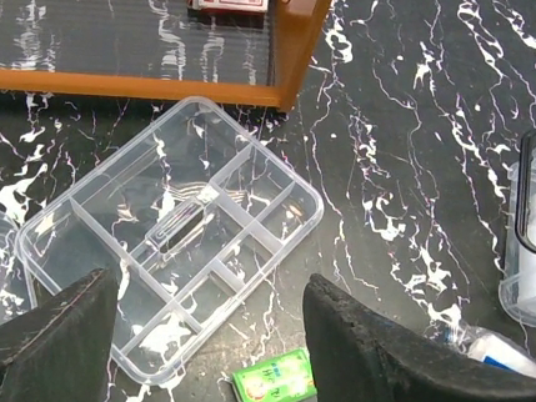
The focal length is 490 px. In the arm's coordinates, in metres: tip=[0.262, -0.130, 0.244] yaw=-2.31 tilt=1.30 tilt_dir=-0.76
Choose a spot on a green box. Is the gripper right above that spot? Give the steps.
Green box: at (276, 382)
Going straight down, the gripper lands at: (180, 377)
Offset right in the image: about 0.066 m
Offset up in the image: about -0.004 m
Image right, in the arm's axes = (cos(yaw), sin(yaw)) = (cos(-2.31), sin(-2.31)) = (-0.674, -0.739)
Image up, in the arm's axes = (-sin(yaw), cos(yaw)) = (0.739, -0.674)
Move = offset right * image right + offset up * image up = 0.066 * (-0.674, -0.739) + (-0.004) * (0.739, -0.674) = (-0.047, -0.046) m
Target = tip + move = (0.262, -0.130) + (-0.047, -0.046) = (0.215, -0.176) m
Length of the move = sqrt((-0.047)^2 + (-0.046)^2) = 0.066 m
Lined up (within 0.02 m)? 0.066 >= 0.02, so no
